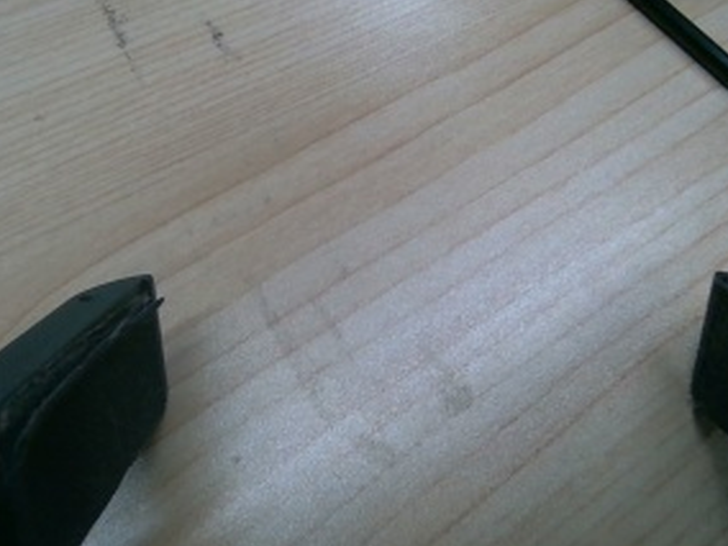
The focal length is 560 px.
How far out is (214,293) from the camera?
4.16 inches

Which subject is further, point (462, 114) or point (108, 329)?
point (462, 114)

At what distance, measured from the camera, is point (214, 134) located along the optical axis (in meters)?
0.121

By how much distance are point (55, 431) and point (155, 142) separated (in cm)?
7.6

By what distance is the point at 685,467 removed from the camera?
0.091m

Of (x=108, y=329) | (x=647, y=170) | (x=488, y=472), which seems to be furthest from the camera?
(x=647, y=170)

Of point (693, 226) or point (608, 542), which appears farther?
point (693, 226)

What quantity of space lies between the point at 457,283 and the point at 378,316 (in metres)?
0.016

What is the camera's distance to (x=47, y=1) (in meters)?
0.139

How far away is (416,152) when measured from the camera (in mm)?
118

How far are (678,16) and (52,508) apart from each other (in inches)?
6.04

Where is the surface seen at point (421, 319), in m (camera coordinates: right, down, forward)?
(0.011, 0.008, 0.103)

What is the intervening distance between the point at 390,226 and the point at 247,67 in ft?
0.176

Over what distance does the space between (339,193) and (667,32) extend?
88 millimetres

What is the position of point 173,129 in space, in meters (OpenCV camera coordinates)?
(-0.042, -0.032, 0.122)

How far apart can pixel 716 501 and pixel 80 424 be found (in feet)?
0.310

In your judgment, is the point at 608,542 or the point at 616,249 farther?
the point at 616,249

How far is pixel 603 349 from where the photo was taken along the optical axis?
9.9 cm

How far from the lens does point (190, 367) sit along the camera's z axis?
0.328 ft

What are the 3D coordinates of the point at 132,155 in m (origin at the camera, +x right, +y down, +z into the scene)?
(-0.050, -0.026, 0.119)

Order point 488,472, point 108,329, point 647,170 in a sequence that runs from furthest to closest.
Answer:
1. point 647,170
2. point 488,472
3. point 108,329

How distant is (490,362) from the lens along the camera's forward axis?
0.325 feet

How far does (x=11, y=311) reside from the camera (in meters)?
0.105
